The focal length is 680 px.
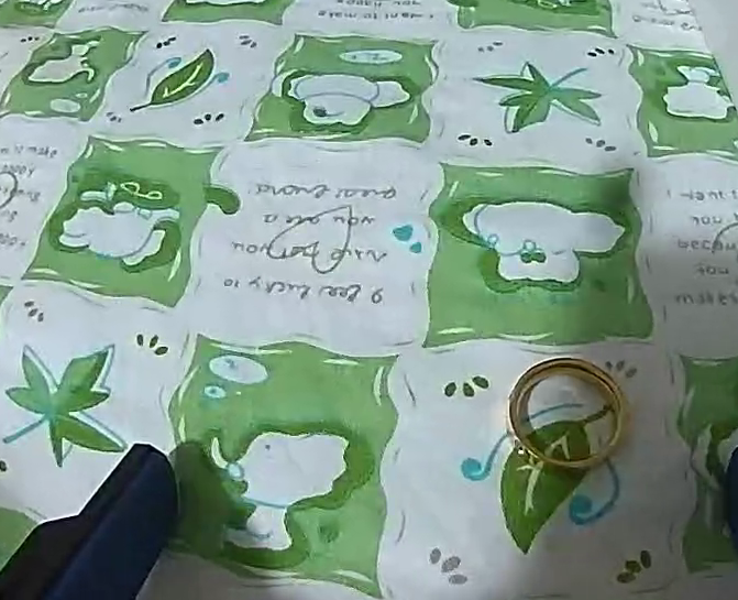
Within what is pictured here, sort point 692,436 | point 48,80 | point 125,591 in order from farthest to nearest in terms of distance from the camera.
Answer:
1. point 48,80
2. point 692,436
3. point 125,591

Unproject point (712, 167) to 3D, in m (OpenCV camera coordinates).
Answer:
(0.081, -0.031, 0.144)

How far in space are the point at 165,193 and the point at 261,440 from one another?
0.067 m

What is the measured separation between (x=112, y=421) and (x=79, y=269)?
4.0 cm

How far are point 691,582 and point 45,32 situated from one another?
24.4 centimetres

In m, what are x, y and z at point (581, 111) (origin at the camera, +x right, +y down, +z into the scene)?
(0.052, -0.046, 0.157)

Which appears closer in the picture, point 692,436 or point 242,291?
point 692,436

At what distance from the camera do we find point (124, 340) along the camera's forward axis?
134 millimetres

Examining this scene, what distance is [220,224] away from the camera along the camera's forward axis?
14.8 centimetres

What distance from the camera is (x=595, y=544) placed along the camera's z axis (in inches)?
4.09

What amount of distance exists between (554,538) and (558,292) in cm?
4.9

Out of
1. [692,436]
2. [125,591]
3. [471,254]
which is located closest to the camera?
[125,591]

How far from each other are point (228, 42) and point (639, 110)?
117 mm

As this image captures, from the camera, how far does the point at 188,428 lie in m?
0.123

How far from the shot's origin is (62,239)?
15.1cm

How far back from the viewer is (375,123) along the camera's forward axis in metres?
0.160

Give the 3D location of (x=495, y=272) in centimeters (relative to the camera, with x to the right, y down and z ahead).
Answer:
(2.5, -0.5, 13.4)

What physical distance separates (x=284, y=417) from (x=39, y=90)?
13.7 cm

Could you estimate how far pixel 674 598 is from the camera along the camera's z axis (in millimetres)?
97

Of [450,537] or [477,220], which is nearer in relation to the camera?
[450,537]

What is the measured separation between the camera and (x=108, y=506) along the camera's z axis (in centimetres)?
9.1

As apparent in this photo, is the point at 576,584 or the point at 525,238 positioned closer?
the point at 576,584

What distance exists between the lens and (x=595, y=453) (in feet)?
0.369
